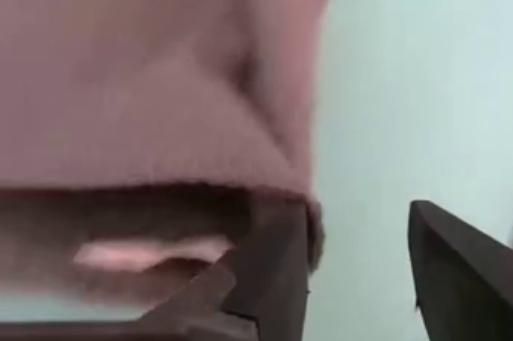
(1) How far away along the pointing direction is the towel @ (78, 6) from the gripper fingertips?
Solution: Roughly 0.113 m.
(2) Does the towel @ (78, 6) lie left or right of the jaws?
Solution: Left, as far as I can tell.
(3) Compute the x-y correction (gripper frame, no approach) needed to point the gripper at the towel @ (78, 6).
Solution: Shift 0.110 m left and 0.039 m up.
